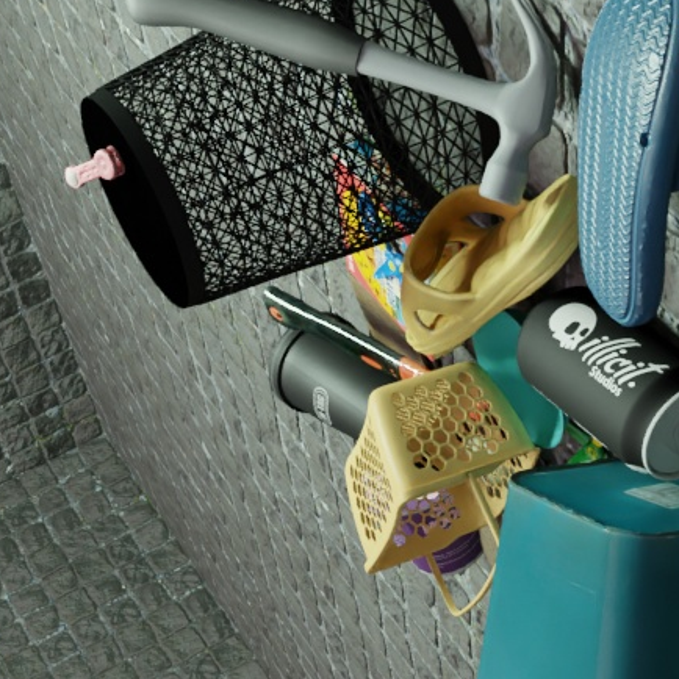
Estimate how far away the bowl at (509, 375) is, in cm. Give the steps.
Opposite edges: (488, 321), (549, 449)
Real span ≈ 10.8 cm
Span in the image = √((549 - 488)² + (449 - 321)²) = 142 px
Focal length ≈ 1440 px
Depth = focal length · real span / span in the image = 1440 · 10.8 / 142 = 109.5 cm
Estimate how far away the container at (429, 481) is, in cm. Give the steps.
Opposite edges: (433, 370), (433, 561)
Real span ≈ 15.4 cm
Span in the image = 561 - 370 = 191 px
Depth = focal length · real span / span in the image = 1440 · 15.4 / 191 = 116.1 cm
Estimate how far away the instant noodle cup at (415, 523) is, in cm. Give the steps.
Opposite edges: (352, 515), (482, 515)
Real span ≈ 12.9 cm
Span in the image = 482 - 352 = 130 px
Depth = focal length · real span / span in the image = 1440 · 12.9 / 130 = 142.9 cm
